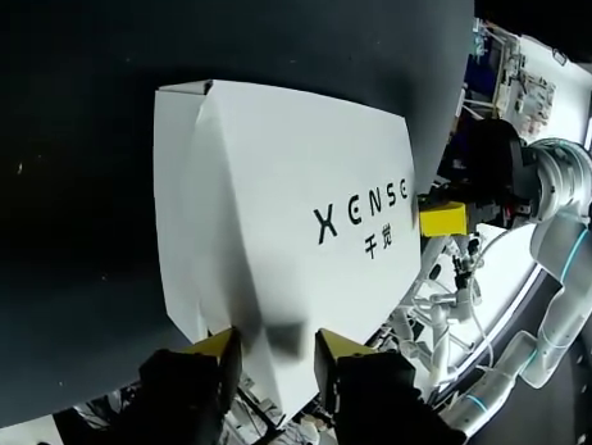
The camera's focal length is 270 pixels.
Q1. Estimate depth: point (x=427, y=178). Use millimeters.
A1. Approximately 567mm

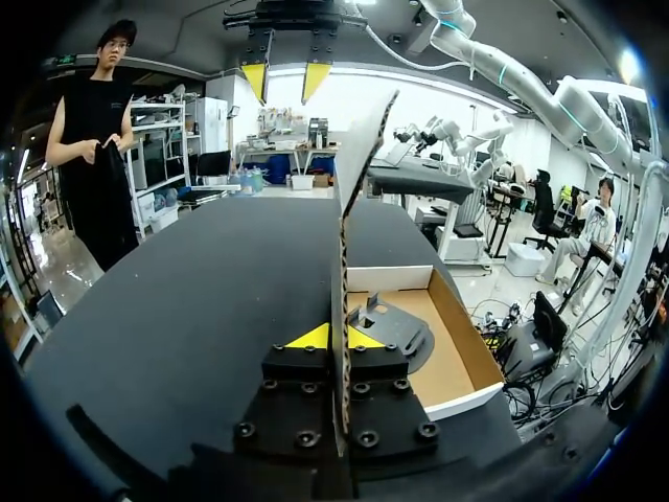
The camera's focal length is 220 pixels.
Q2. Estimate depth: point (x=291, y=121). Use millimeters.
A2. Approximately 4213mm

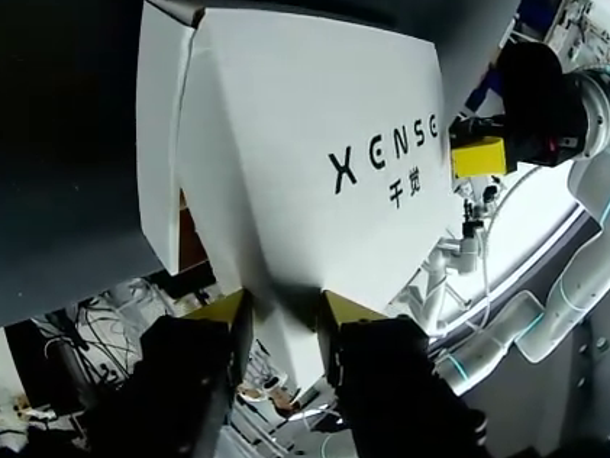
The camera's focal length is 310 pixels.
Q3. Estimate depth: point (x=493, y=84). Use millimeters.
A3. Approximately 3334mm

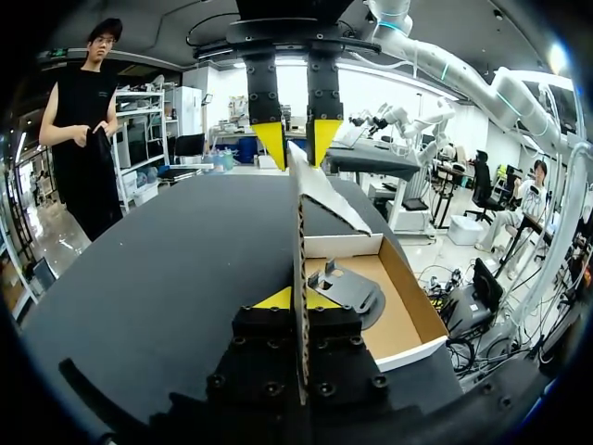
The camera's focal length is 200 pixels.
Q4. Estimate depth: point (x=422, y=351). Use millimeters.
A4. Approximately 113mm

